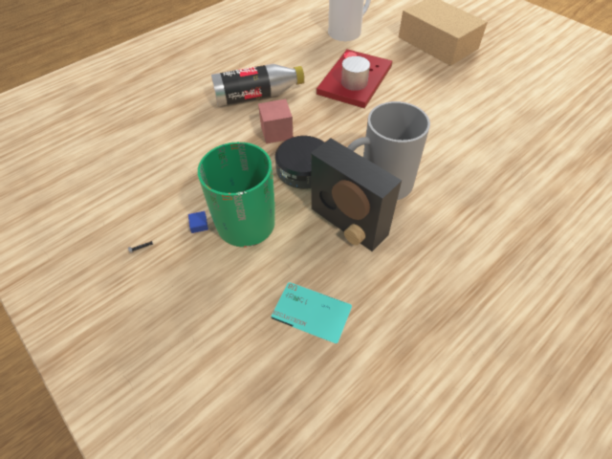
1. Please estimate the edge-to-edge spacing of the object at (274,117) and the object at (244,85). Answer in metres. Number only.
0.054
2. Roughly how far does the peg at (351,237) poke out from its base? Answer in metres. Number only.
0.013
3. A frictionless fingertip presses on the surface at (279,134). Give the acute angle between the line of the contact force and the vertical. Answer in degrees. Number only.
90
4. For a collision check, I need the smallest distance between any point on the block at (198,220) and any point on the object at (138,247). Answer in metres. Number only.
0.051
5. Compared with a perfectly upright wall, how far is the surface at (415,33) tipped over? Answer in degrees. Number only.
0
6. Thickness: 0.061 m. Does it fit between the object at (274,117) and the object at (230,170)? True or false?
True.
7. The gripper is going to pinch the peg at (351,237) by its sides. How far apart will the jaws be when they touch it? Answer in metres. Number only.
0.025
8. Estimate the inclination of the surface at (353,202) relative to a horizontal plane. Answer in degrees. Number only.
90
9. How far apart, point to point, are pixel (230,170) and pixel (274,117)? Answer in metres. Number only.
0.144
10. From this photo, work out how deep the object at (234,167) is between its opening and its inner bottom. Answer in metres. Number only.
0.106
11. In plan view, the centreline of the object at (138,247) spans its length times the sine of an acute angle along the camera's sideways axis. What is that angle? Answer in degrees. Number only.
67
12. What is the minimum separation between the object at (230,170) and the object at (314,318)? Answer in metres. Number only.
0.073
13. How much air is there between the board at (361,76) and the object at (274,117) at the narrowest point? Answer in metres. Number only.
0.087
